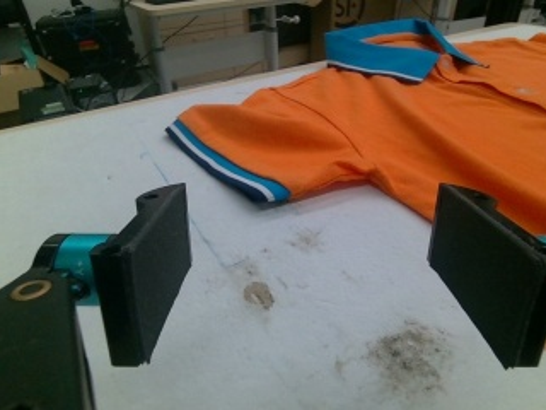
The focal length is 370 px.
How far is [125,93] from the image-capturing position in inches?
68.82

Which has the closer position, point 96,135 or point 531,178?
point 531,178

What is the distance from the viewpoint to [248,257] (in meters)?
0.186

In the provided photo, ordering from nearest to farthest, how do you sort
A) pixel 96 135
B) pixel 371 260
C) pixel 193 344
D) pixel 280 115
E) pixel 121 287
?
1. pixel 121 287
2. pixel 193 344
3. pixel 371 260
4. pixel 280 115
5. pixel 96 135

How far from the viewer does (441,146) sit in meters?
0.253

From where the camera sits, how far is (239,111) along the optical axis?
0.285m

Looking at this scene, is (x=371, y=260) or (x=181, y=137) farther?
(x=181, y=137)

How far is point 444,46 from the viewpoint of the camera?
415 millimetres

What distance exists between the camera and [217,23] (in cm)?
188.1

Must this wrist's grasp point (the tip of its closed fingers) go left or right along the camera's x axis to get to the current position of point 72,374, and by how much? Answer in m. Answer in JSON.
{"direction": "left", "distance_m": 0.038}

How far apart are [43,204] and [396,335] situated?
0.218 m

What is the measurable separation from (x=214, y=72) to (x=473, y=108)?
1568 mm

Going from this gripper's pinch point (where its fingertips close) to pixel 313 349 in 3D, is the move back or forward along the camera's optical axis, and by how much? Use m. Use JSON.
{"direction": "forward", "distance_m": 0.030}

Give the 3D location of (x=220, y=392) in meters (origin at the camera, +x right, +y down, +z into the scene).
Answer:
(-0.018, 0.066, 0.130)

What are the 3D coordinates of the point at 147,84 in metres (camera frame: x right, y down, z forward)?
(-0.597, -0.573, 1.757)

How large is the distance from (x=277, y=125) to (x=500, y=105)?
0.205 meters

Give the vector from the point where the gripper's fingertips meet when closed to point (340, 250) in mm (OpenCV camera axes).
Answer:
(22, 17, 74)

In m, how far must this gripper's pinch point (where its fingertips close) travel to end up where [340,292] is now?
0.064

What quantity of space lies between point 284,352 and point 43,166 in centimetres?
23.4

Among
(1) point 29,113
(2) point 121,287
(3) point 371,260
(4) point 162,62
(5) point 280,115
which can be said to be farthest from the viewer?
(4) point 162,62

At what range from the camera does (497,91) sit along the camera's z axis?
333 mm

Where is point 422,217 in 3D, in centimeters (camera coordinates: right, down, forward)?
(8.3, 0.7, 20.5)

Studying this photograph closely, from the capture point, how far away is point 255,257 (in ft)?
0.609

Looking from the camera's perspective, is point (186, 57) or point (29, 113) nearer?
point (29, 113)

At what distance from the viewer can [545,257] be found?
0.068m

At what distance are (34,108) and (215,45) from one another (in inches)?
30.41

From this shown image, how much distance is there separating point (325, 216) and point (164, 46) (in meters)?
1.614
